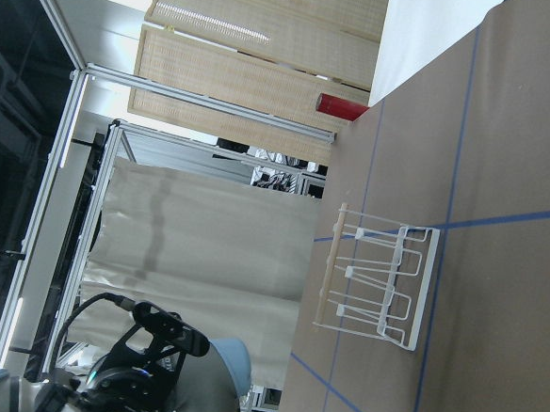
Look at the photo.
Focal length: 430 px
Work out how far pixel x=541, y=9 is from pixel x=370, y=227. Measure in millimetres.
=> Estimated: 599 millimetres.
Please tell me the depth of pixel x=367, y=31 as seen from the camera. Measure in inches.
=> 85.6 inches, roughly.
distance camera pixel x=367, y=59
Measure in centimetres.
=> Depth: 212.1 centimetres.
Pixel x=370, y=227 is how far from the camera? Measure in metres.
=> It's roughly 1.134 metres from the lens.
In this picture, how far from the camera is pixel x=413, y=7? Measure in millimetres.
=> Around 1435 millimetres.
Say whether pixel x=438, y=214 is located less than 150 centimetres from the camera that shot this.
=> Yes
